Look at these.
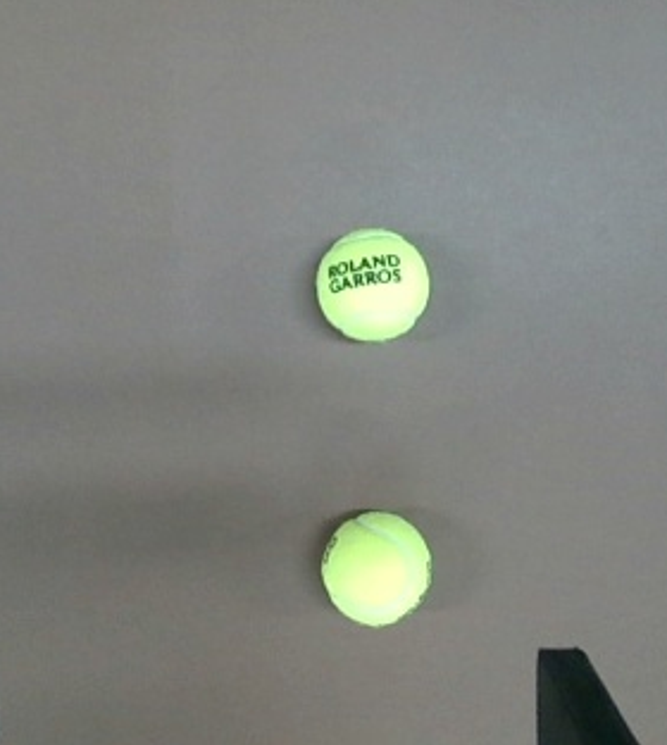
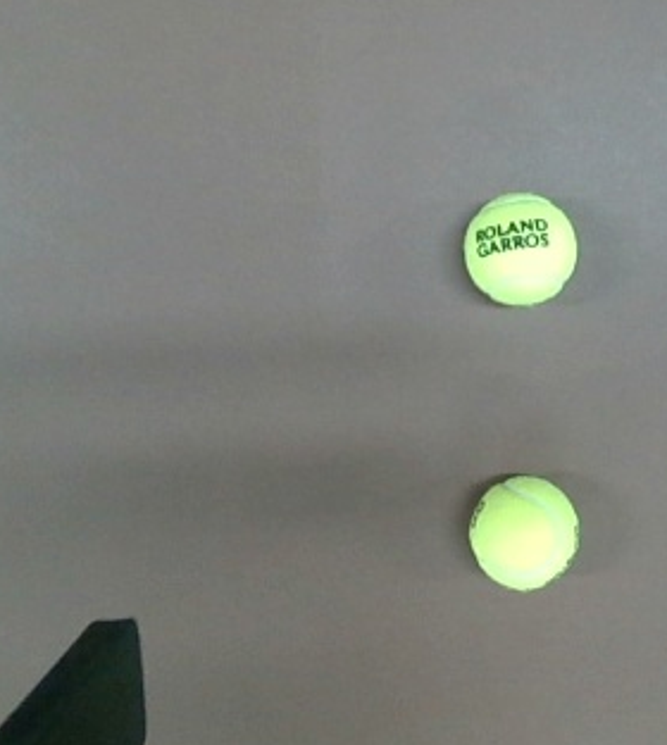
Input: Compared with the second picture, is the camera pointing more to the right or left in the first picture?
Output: Right.
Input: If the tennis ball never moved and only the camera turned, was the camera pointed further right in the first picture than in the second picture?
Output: Yes.
